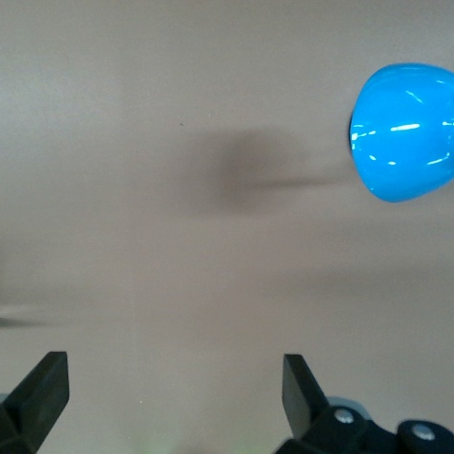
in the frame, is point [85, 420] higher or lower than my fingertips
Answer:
lower
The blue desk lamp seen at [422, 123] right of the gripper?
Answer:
yes
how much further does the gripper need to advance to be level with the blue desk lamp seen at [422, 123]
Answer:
11.6 centimeters
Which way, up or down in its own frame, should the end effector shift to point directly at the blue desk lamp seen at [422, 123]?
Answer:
up
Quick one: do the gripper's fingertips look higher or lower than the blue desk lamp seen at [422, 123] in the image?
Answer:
lower
